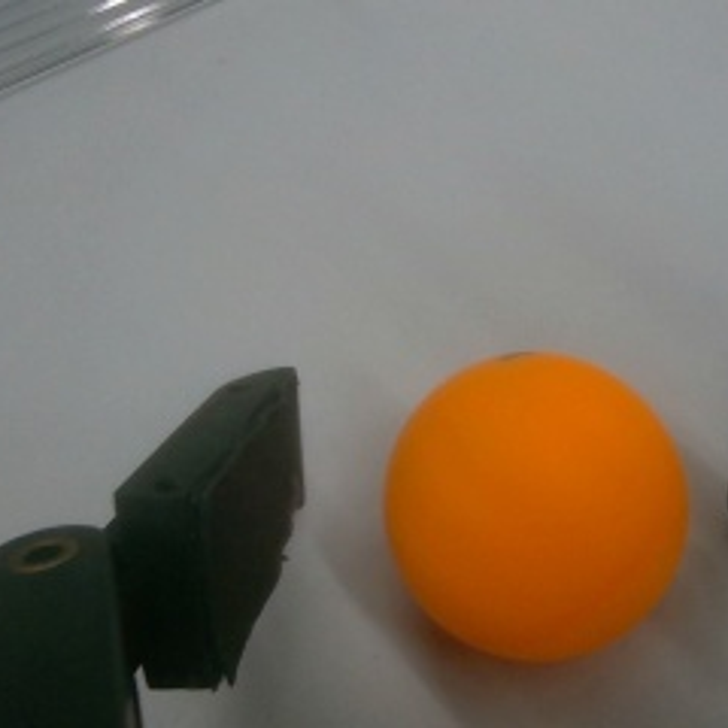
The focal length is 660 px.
width (the orange ball) (centimetres)	3.9
